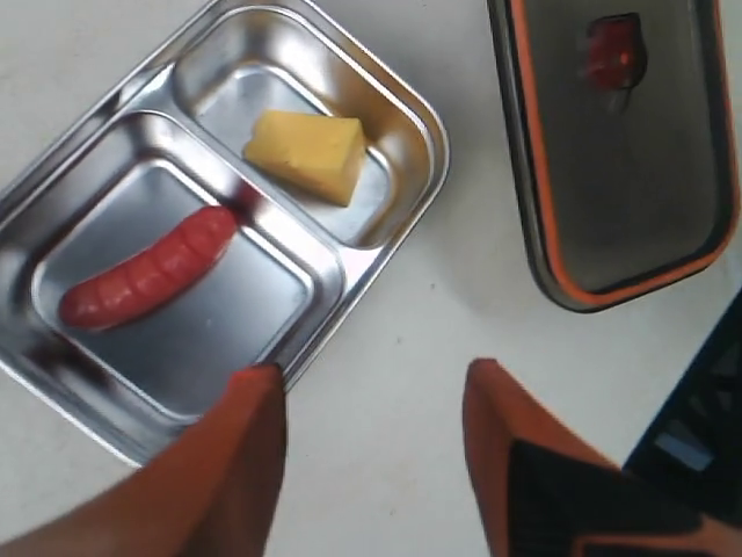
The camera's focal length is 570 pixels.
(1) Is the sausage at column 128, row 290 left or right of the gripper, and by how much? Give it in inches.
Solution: Left: 5 inches
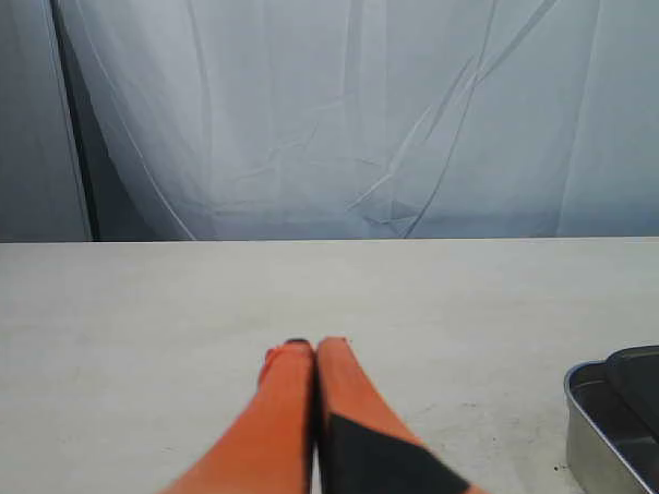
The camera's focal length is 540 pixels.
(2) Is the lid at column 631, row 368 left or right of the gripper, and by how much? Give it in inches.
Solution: Right: 8 inches
